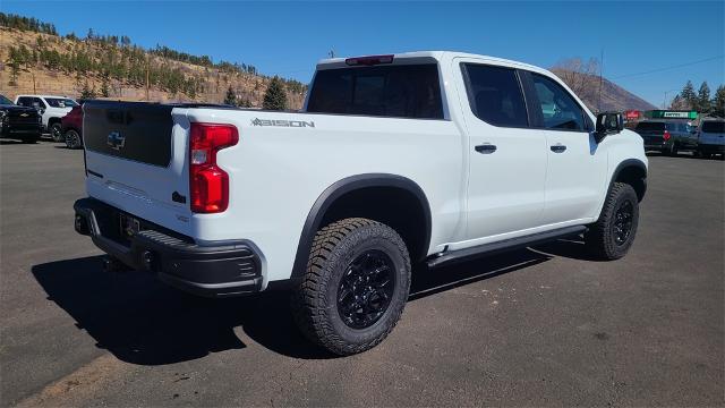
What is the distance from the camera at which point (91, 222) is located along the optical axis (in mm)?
3729

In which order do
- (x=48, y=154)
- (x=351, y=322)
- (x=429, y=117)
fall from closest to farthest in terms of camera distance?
1. (x=351, y=322)
2. (x=429, y=117)
3. (x=48, y=154)

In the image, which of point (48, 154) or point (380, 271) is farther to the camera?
point (48, 154)

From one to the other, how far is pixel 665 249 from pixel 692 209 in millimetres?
4000

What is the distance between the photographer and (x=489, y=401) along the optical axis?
2994 mm

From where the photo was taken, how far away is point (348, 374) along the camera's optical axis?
329 centimetres

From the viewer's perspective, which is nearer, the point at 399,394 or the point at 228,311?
the point at 399,394

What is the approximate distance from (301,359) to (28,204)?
668 cm

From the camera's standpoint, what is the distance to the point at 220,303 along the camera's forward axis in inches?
174

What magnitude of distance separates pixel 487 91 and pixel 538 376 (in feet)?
7.31

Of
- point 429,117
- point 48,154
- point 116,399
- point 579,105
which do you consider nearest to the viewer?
point 116,399

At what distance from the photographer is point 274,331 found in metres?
3.88

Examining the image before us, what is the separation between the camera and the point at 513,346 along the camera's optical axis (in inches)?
146

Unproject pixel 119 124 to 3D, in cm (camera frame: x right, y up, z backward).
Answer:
(-156, 51, -354)

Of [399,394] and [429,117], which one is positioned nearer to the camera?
[399,394]

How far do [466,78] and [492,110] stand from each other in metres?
0.34

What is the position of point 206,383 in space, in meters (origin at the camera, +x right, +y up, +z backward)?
(-0.88, -1.02, -3.12)

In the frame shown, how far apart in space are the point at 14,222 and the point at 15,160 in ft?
28.3

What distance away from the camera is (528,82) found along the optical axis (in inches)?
187

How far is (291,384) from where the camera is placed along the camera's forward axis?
10.3ft

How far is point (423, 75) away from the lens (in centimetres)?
426

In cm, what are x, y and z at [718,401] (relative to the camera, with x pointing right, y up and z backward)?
(198, -110, -306)

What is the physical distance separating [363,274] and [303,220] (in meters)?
0.66
